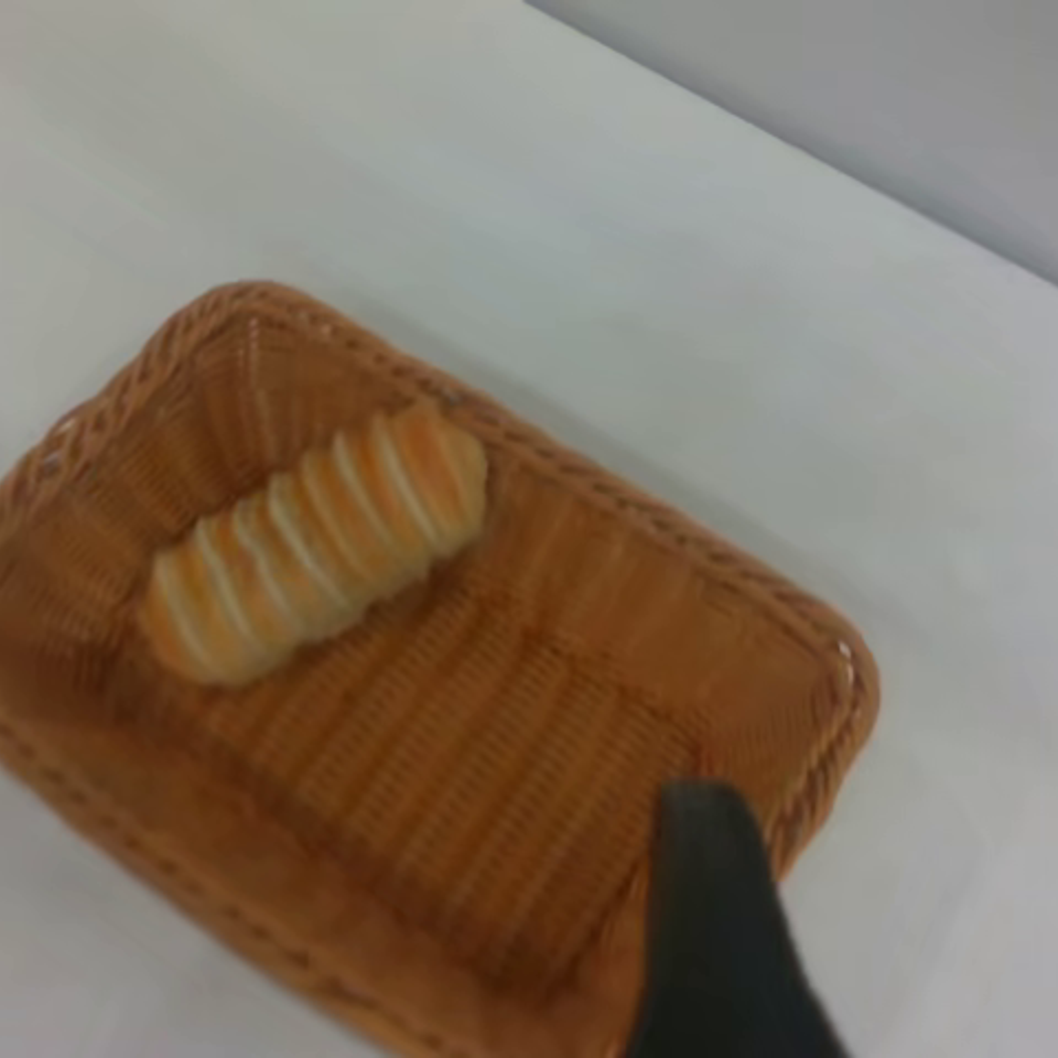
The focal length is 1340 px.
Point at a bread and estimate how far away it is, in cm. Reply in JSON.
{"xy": [307, 549], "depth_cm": 48.4}
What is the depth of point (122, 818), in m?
0.429
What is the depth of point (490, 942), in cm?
48.7
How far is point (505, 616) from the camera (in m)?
0.542
